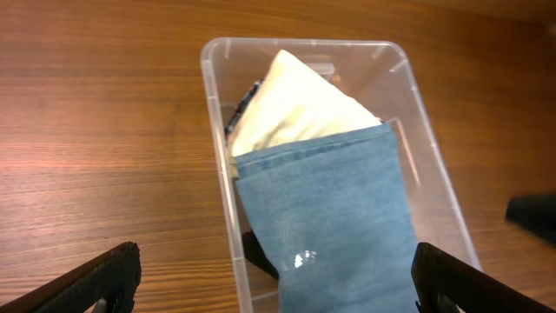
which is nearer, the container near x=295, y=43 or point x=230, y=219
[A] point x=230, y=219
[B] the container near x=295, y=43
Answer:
A
